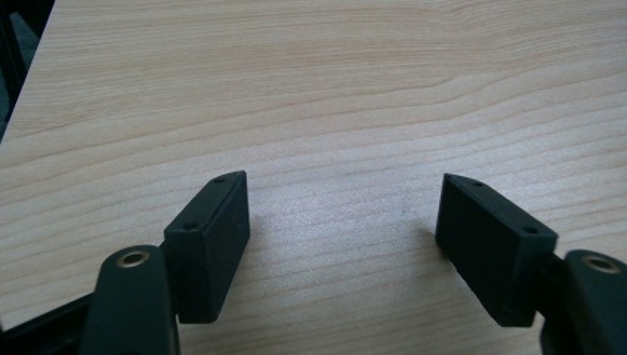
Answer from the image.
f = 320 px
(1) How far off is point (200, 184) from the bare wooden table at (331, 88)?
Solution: 7.0 centimetres.
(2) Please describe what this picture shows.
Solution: The picture shows the two black jaws of an open gripper over an empty, light-coloured surface with a wood-grain pattern.
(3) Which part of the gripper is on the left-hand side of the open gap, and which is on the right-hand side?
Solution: One black jaw on each side
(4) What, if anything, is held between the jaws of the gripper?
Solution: The gripper is not holding anything.
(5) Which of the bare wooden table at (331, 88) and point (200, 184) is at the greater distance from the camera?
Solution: The bare wooden table at (331, 88).
